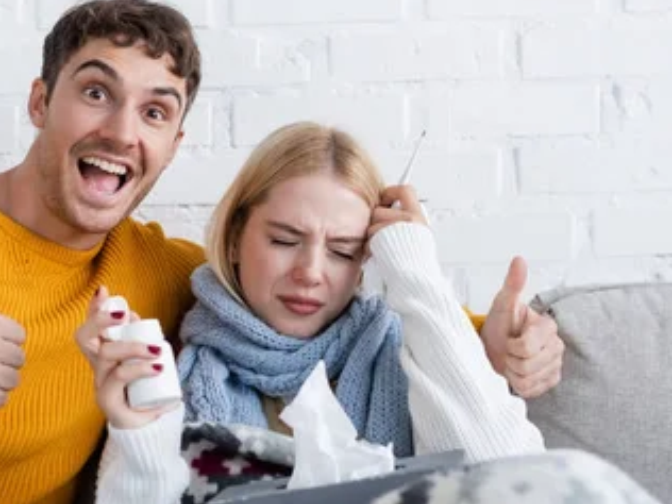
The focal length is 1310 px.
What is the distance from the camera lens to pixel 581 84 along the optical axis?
2.01 m

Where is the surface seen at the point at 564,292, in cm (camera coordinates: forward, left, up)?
(177, -30, -5)

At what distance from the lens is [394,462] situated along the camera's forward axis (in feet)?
4.19

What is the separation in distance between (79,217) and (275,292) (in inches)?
10.1

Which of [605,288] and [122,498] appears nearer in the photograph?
[122,498]

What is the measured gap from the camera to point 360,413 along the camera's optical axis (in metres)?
1.62

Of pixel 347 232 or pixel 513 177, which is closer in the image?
pixel 347 232

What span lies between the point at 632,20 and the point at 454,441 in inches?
32.4

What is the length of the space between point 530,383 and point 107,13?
69 cm

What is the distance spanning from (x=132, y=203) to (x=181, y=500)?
39cm

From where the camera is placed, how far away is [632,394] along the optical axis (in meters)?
1.64

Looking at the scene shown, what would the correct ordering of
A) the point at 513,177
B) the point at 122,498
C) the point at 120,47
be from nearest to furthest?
1. the point at 122,498
2. the point at 120,47
3. the point at 513,177

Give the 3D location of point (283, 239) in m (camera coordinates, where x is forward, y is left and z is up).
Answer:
(1.62, 0.06, 0.02)

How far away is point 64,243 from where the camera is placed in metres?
1.62

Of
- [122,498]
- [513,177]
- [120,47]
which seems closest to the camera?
[122,498]

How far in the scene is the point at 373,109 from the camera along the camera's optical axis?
77.9 inches

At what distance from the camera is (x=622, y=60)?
202cm

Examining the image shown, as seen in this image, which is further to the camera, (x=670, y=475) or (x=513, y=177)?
(x=513, y=177)

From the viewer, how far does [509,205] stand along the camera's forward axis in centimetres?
201

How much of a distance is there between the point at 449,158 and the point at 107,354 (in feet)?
2.77

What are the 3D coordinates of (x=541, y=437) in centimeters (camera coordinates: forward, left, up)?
(160, -25, -22)

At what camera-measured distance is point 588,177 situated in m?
2.02

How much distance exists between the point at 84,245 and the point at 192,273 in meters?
0.17
